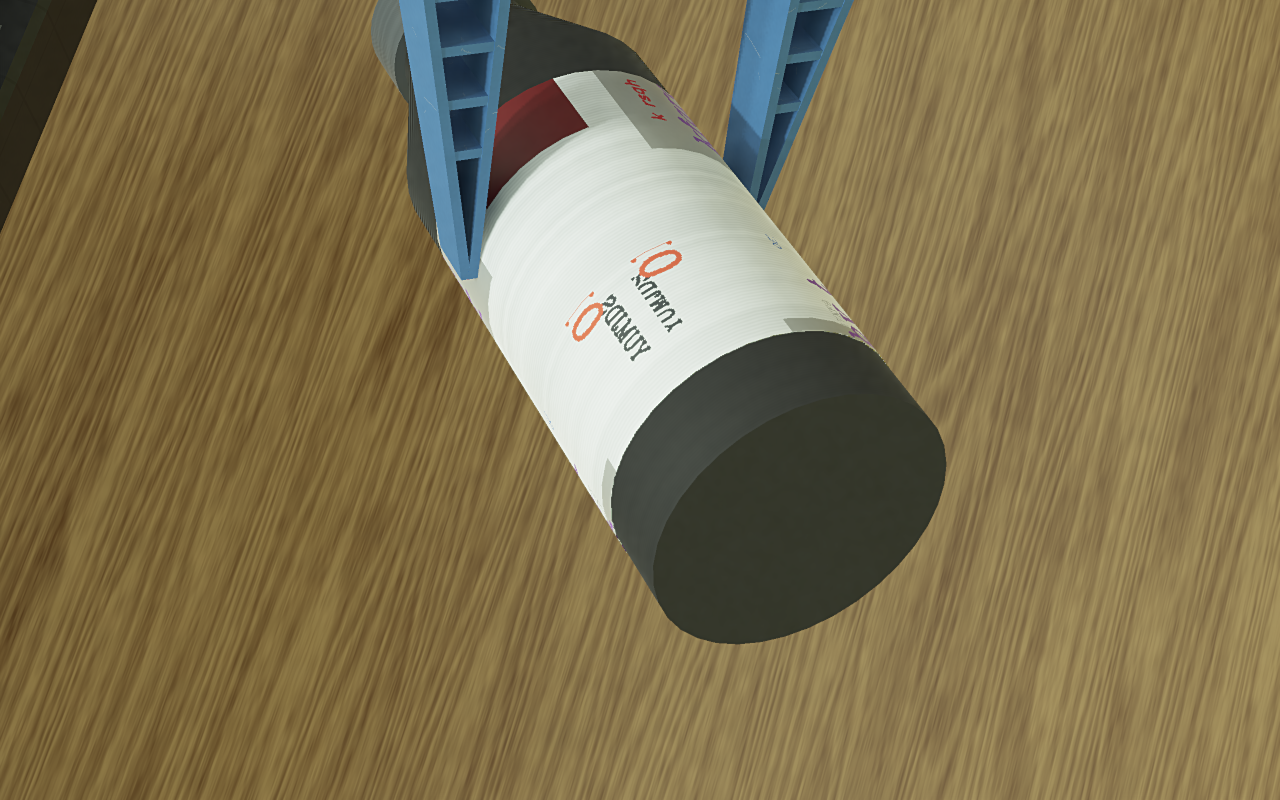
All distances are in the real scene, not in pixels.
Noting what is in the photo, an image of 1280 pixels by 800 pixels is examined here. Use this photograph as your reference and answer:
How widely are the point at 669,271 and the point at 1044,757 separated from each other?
43.73 inches

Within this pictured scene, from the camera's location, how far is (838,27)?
37.0 cm

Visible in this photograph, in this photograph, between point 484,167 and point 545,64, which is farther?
point 545,64

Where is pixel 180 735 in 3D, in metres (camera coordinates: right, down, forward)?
(-0.279, 0.203, 1.383)

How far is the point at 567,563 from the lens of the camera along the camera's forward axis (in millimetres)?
1424

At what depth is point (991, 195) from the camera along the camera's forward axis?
1510 millimetres

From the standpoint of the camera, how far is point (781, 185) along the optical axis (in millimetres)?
1506

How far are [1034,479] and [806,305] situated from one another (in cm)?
113.8

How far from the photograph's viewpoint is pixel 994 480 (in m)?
1.451

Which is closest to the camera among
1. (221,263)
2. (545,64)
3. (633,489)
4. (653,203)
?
(633,489)

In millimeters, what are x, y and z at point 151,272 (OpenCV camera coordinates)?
(-315, -82, 1471)

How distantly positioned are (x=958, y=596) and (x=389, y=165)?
18.23 inches

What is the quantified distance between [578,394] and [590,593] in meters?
1.082

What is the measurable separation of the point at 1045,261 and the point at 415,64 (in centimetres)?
118.6

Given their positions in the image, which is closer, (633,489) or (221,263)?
(633,489)

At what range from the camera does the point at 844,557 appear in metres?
0.346

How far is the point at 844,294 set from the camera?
148.5 cm

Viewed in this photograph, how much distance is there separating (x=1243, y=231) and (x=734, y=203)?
3.987ft

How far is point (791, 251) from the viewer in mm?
356

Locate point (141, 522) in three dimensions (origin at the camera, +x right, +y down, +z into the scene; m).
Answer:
(-0.311, 0.076, 1.421)

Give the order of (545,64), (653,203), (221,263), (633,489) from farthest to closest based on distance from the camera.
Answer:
(221,263)
(545,64)
(653,203)
(633,489)

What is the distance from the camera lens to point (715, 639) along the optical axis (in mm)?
346
